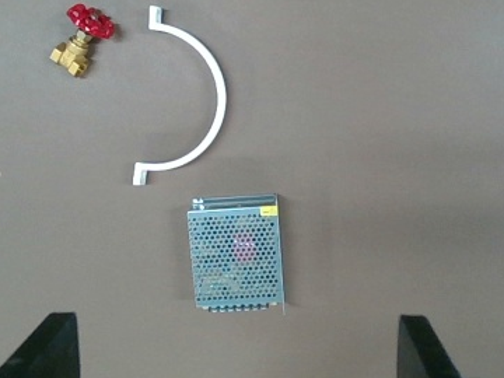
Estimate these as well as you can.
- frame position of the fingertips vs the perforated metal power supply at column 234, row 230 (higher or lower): Lower.
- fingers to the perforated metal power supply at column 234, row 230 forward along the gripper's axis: 42.1 cm.
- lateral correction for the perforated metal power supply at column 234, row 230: Left.
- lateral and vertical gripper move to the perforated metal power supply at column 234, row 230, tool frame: 3.1 cm to the left; 7.4 cm down.
